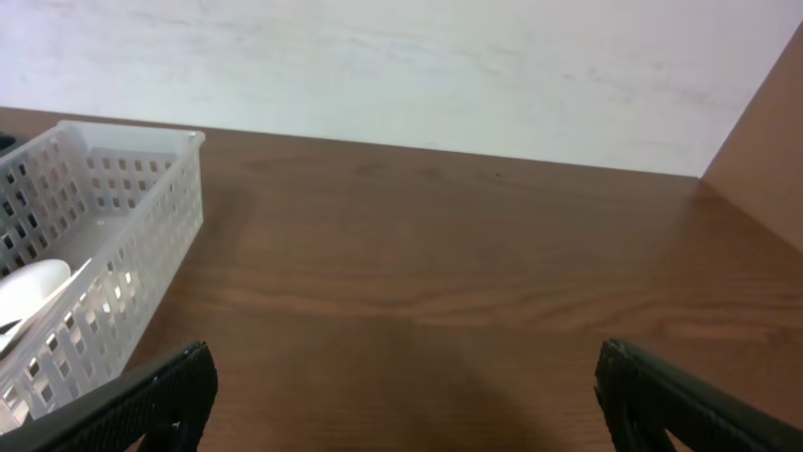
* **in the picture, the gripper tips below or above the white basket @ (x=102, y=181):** below
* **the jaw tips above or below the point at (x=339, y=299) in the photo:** below
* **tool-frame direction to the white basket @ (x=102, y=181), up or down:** down
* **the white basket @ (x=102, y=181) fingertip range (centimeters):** 39.5
